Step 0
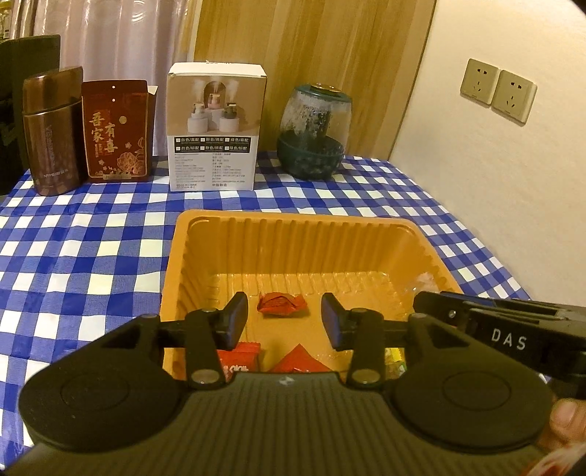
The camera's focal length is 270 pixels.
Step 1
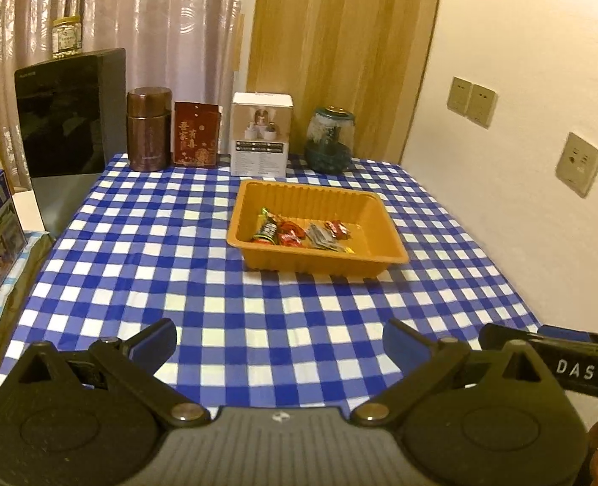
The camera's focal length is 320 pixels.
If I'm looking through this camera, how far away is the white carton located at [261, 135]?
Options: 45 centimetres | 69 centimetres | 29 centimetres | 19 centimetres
69 centimetres
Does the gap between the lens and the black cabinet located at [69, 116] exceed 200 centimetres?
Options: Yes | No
No
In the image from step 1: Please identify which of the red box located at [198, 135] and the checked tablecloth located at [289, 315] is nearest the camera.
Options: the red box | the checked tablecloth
the checked tablecloth
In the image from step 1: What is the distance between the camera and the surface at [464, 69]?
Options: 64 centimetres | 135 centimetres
64 centimetres
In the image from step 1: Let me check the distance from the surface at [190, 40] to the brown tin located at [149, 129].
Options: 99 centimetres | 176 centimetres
99 centimetres
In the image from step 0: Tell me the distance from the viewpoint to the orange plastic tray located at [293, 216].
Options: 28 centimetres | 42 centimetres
28 centimetres
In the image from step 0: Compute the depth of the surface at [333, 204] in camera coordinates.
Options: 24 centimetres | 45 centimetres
45 centimetres
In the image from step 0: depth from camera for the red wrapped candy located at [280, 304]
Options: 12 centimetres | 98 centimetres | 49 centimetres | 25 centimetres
25 centimetres
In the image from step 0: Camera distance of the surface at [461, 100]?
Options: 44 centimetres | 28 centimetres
44 centimetres
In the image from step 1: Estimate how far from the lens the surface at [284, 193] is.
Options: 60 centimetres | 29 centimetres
60 centimetres
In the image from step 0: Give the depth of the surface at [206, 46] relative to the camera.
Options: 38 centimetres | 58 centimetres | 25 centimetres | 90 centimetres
38 centimetres
